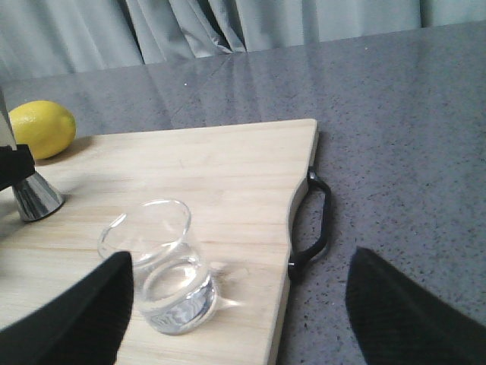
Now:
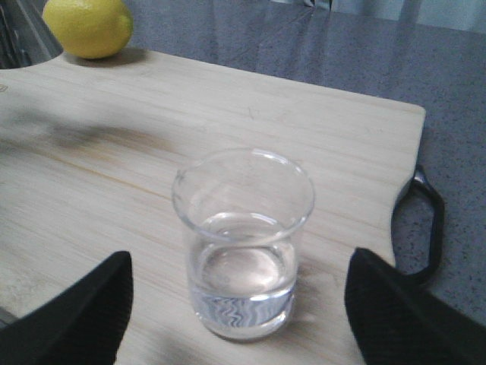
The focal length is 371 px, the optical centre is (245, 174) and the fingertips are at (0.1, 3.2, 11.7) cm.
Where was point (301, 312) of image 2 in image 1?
[224, 301]
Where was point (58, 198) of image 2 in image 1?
[40, 277]
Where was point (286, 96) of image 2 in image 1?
[209, 141]
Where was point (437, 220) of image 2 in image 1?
[325, 205]
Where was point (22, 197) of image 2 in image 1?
[13, 284]
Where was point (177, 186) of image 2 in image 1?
[101, 241]
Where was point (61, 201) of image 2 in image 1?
[43, 278]
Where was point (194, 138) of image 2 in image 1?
[138, 198]
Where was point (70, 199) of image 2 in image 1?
[49, 275]
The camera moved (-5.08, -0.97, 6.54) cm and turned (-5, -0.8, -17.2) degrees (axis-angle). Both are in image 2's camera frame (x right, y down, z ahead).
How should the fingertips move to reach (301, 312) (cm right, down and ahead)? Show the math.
In image 1: (224, 301)
Lens distortion: small
Corrected for the turn = (224, 301) rotated by (5, 0.8, 17.2) degrees = (199, 255)
Disparity in x = 199 − 301 = -102 px
Pixels from centre = 199 − 245 = -46 px
Depth = (focal length × move right − pixels from centre × move ahead) / disparity = (371 × (-5.08) − (-46) × 6.54) / (-102) = (-1884.68 − (-300.84)) / (-102) = -1583.84 / (-102) = 15.5 cm
Right of the camera = (x − centre x) × depth / focal length = (301 − 245) × 15.5 / 371 = 2.3 cm
Down from the camera = (y − centre y) × depth / focal length = (312 − 174) × 15.5 / 371 = 5.8 cm
From the fingertips = (right, down, depth) − fingertips = (2.3, 5.8, 15.5) − (0.1, 3.2, 11.7) = (2.2, 2.6, 3.8) cm
Would the fingertips close on that exact spot? no
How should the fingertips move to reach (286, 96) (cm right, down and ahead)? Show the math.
In image 1: (209, 141)
Lens distortion: small
Corrected for the turn = (209, 141) rotated by (5, 0.8, 17.2) degrees = (230, 100)
Disparity in x = 230 − 286 = -56 px
Pixels from centre = 230 − 245 = -15 px
Depth = (focal length × move right − pixels from centre × move ahead) / disparity = (371 × (-5.08) − (-15) × 6.54) / (-56) = (-1884.68 − (-98.1)) / (-56) = -1786.58 / (-56) = 31.9 cm
Right of the camera = (x − centre x) × depth / focal length = (286 − 245) × 31.9 / 371 = 3.5 cm
Down from the camera = (y − centre y) × depth / focal length = (96 − 174) × 31.9 / 371 = -6.7 cm
From the fingertips = (right, down, depth) − fingertips = (3.5, -6.7, 31.9) − (0.1, 3.2, 11.7) = (3.4, -9.9, 20.2) cm
Would the fingertips close on that exact spot? no
